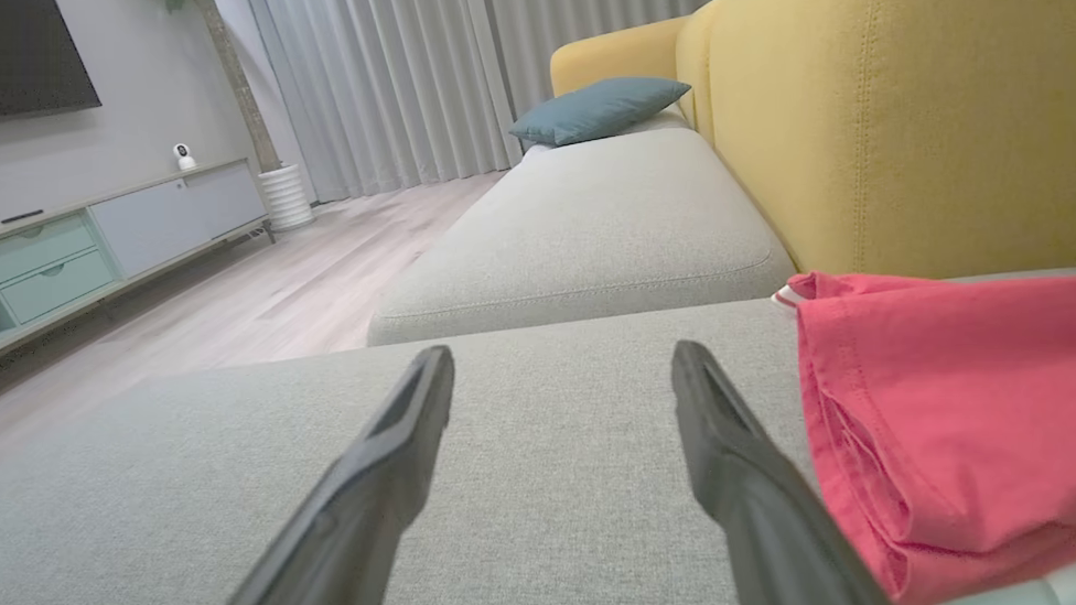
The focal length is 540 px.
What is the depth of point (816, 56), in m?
0.528
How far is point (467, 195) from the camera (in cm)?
319.4
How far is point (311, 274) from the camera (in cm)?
230.5
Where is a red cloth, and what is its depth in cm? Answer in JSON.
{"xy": [1032, 408], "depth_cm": 18.1}
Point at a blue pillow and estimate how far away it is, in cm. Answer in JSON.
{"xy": [591, 112], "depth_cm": 165.7}
